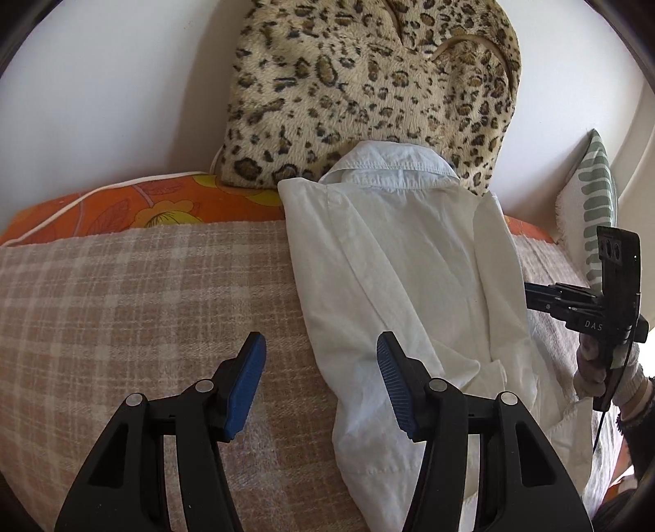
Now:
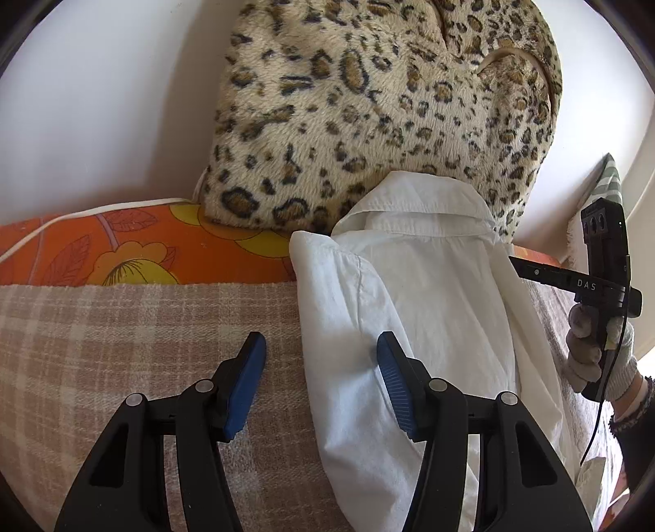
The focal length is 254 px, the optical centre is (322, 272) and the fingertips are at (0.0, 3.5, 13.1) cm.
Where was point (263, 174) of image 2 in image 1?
[264, 148]
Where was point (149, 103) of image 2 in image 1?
[171, 101]
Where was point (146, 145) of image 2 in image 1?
[168, 133]
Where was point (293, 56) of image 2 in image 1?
[281, 63]
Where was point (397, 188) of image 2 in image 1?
[364, 151]
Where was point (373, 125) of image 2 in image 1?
[344, 108]
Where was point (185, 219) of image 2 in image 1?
[205, 184]
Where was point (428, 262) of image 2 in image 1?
[392, 205]
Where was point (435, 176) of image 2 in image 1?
[397, 143]
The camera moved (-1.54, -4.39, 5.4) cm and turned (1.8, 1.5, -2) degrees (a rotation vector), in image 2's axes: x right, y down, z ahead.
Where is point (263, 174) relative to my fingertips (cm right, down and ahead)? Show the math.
Same point in image 1: (264, 148)
Lens distortion: too large to triangulate
Estimated depth ≈ 15.2 cm
Right of the camera ≈ -3.8 cm
Down from the camera ≈ -6.3 cm
From the fingertips = (right, down, depth) - fingertips = (-3.8, -6.3, 15.2) - (0.0, 3.5, 13.1) = (-3.8, -9.8, 2.1) cm
Between the fingers? no
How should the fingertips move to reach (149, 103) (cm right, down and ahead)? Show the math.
Same point in image 1: (171, 101)
Lens distortion: too large to triangulate
Estimated depth ≈ 15.1 cm
Right of the camera ≈ -15.8 cm
Down from the camera ≈ -15.5 cm
From the fingertips = (right, down, depth) - fingertips = (-15.8, -15.5, 15.1) - (0.0, 3.5, 13.1) = (-15.8, -19.0, 2.0) cm
Between the fingers? no
